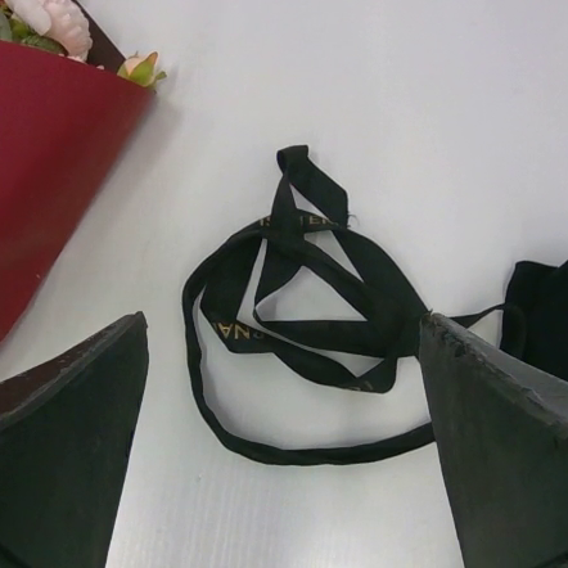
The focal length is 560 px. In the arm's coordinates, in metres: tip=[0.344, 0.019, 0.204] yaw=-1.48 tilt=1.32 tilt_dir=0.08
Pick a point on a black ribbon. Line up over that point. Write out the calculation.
Black ribbon: pixel (379, 336)
Where the gripper would land: (268, 429)
Offset right in the image ≈ 0.067 m
Offset up in the image ≈ 0.054 m
Image right, in the arm's axes = (cos(yaw), sin(yaw)) = (cos(-1.48), sin(-1.48)) = (0.091, -0.996)
Image up, in the arm's axes = (-sin(yaw), cos(yaw)) = (0.996, 0.091)
Move = offset right · image right + offset up · image up = 0.067 · (0.091, -0.996) + 0.054 · (0.996, 0.091) = (0.060, -0.062) m
New position = tip + move = (0.344, 0.019) + (0.060, -0.062) = (0.404, -0.043) m
Length of the move = √(0.060² + (-0.062)²) = 0.086 m
Already lined up (within 0.02 m)? 0.086 ≥ 0.02, so no
